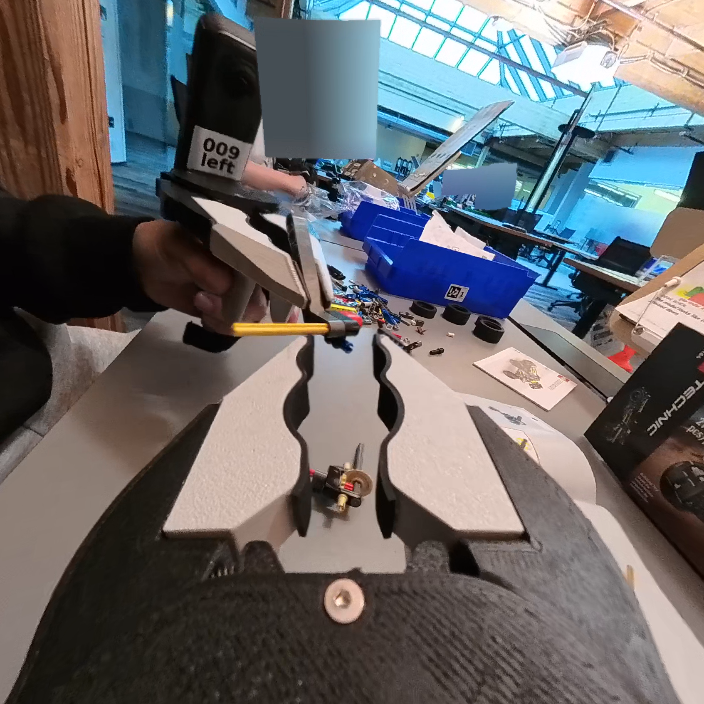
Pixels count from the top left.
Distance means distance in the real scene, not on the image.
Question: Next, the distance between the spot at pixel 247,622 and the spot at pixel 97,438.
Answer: 20.7 cm.

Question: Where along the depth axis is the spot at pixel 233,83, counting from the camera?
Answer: 20.5 cm.

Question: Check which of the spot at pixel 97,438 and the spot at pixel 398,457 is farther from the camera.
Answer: The spot at pixel 97,438.

